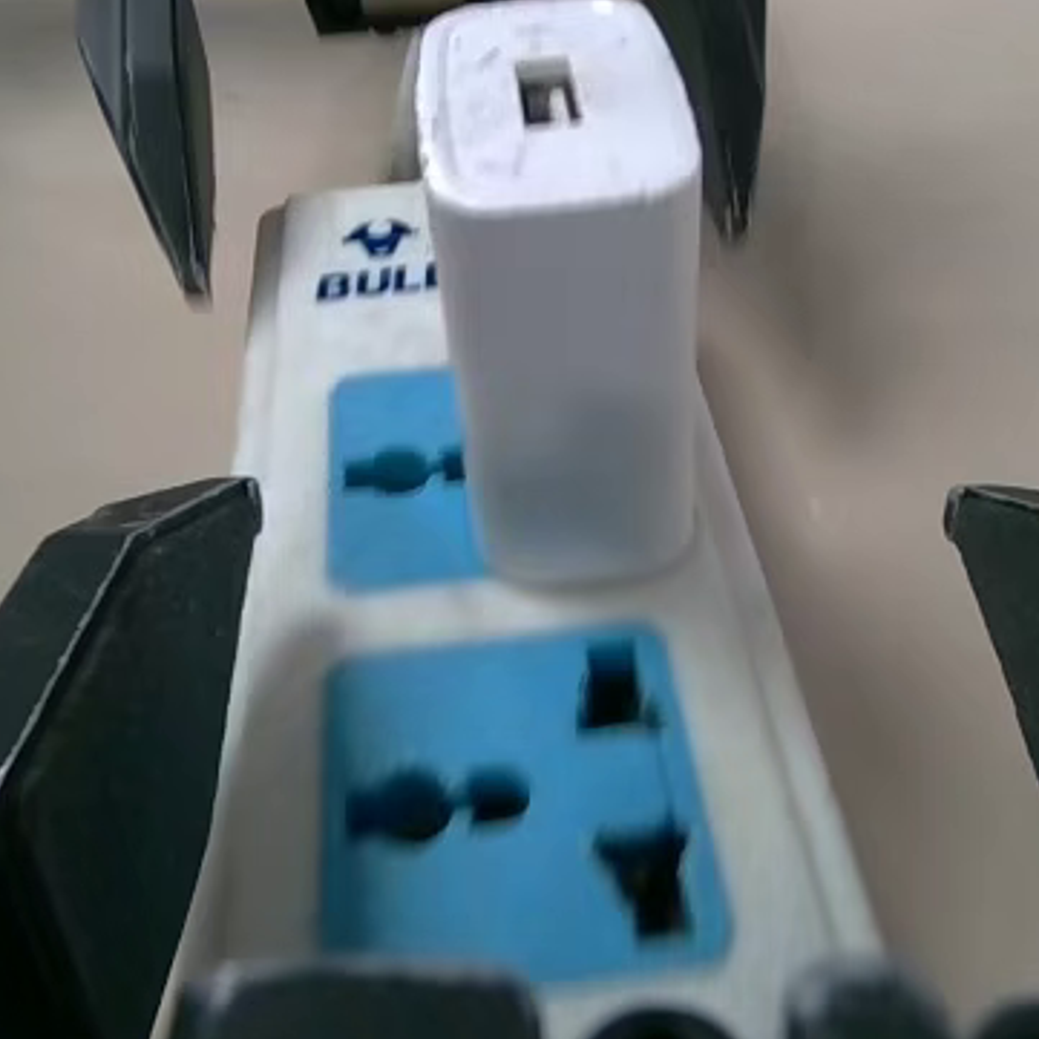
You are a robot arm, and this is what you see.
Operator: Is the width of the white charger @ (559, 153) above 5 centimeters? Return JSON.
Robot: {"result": false}
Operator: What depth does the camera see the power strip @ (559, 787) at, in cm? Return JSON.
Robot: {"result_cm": 9.8}
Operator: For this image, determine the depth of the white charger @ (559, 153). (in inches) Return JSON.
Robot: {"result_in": 3.7}
